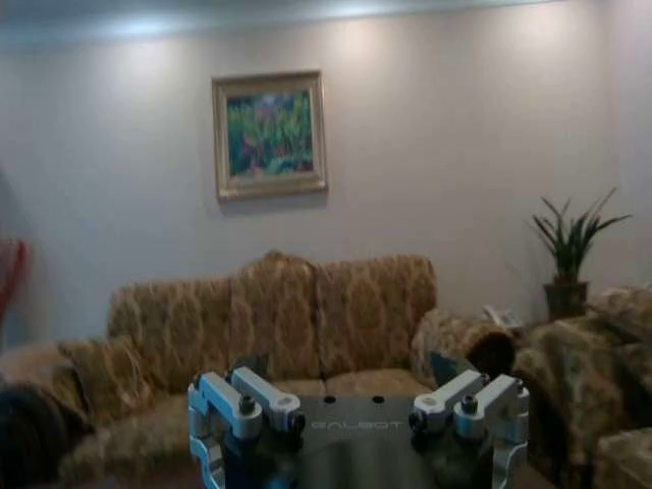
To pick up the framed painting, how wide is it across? Looks like 2.5 ft.
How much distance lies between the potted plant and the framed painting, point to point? Straight line: 6.8 ft.
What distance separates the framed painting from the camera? Maybe 7.7 ft.
